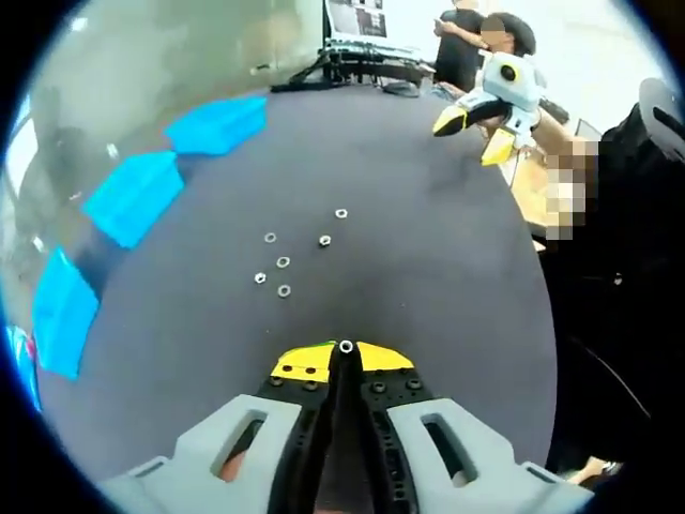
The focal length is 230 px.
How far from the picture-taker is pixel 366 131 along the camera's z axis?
324mm

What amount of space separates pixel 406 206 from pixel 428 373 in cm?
15.0

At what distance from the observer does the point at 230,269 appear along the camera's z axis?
16.1 centimetres

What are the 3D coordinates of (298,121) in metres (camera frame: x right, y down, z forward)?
(-0.092, -0.227, 0.352)

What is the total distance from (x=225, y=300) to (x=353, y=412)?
0.115 m

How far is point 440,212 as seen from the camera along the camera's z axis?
0.687 feet

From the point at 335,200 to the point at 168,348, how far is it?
0.195m

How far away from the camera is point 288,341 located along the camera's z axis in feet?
0.428

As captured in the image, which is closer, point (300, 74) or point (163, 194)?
point (163, 194)

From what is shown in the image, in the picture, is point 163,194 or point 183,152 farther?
point 183,152

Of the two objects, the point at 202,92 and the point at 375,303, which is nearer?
the point at 375,303

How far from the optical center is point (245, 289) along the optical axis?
0.151 meters

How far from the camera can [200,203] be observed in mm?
209

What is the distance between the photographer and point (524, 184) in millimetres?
1488

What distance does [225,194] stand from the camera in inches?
8.62

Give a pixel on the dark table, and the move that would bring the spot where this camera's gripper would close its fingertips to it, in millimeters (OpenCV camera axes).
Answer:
[428, 235], offset (71, -63, 66)

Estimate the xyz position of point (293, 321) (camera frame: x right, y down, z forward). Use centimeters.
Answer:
(-3.6, 4.7, 13.9)

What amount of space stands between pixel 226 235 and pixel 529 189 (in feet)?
7.085

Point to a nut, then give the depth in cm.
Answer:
[346, 346], 12.7 cm
